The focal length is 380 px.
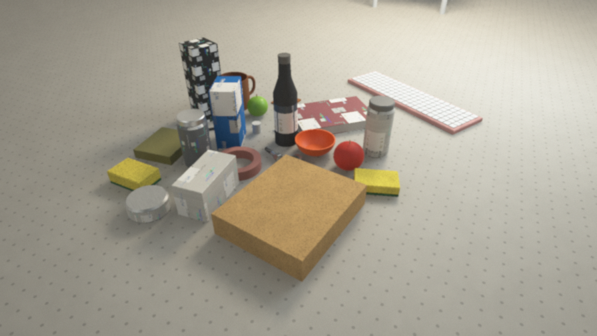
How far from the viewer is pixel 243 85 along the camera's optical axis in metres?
1.099

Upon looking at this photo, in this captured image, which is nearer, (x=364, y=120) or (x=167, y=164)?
(x=167, y=164)

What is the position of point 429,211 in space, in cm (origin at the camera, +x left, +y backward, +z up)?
(-26.8, -77.4, -8.9)

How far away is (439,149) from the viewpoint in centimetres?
96.5

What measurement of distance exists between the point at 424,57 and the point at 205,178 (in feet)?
3.722

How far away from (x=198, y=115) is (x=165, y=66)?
72.0cm

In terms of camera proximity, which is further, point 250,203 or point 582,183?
point 582,183

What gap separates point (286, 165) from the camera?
2.687ft

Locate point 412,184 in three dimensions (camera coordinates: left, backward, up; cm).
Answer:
(-25.6, -84.7, -3.7)

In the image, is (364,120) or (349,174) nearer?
(349,174)

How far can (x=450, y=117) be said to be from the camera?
106.8 cm

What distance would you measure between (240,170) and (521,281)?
1.905 feet

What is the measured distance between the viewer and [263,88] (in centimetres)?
127.4

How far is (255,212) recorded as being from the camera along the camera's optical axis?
697mm

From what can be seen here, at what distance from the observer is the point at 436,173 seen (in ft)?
2.892

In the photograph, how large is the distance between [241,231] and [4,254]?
437 mm

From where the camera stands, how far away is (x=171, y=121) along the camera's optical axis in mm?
1091
